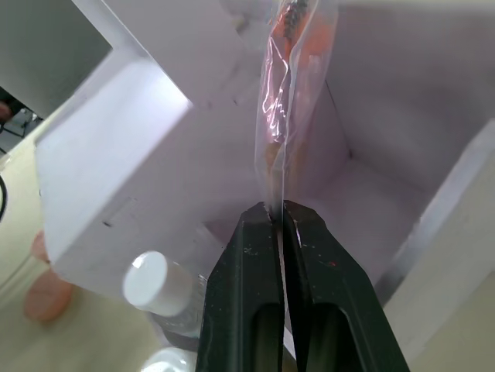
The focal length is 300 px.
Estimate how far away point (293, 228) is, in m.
0.075
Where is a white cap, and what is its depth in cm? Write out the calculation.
Location: (157, 286)
Endpoints: (128, 270), (190, 301)
Size in pixels = √((190 − 128)² + (301 − 270)²) = 69 px
Real size ≈ 2.7 cm
Depth = focal length × real size ÷ size in pixels = 300 × 2.7 ÷ 69 = 11.7 cm
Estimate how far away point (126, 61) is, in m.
0.253
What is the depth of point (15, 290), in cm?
36.4
